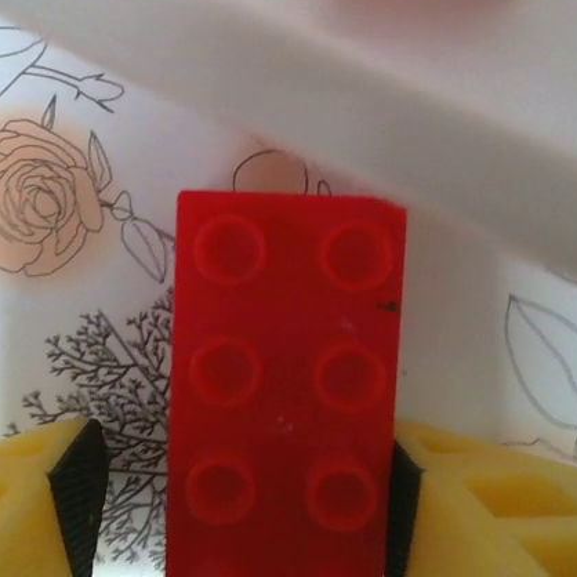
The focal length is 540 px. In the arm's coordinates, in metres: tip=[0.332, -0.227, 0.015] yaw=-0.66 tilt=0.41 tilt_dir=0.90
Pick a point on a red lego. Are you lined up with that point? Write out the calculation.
Red lego: pixel (285, 330)
Where the gripper would land: (234, 443)
Gap right in the picture ≈ 0.007 m
Gap up in the picture ≈ 0.024 m
Picture right, in the arm's axes = (cos(yaw), sin(yaw)) = (cos(-0.66), sin(-0.66)) = (0.790, -0.613)
Picture up, in the arm's axes = (-sin(yaw), cos(yaw)) = (0.613, 0.790)
Move = gap right * picture right + gap up * picture up = 0.007 * (0.790, -0.613) + 0.024 * (0.613, 0.790) = (0.020, 0.015) m
Goal = tip + move = (0.332, -0.227) + (0.020, 0.015) = (0.352, -0.212) m
Distance to move = sqrt(0.020^2 + 0.015^2) = 0.025 m
Lined up (within 0.02 m)? 0.025 >= 0.02, so no
